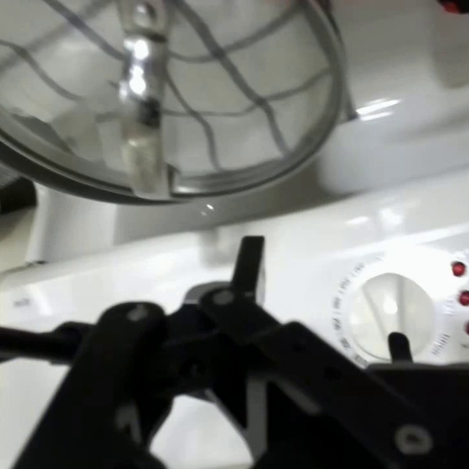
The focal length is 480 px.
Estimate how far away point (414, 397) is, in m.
0.094
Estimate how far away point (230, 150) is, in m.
0.246
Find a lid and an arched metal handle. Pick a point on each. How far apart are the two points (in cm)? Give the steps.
Lid: pixel (157, 67), depth ~ 18.0 cm
Arched metal handle: pixel (140, 148), depth ~ 19.0 cm
Offset across the image ~ 3.0 cm
Depth offset = 19.0 - 18.0 = 1.0 cm
Straight-line distance = sqrt(offset across the image**2 + depth offset**2) = sqrt(3.0**2 + 1.0**2) = 3.2 cm
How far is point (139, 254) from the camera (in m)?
0.327
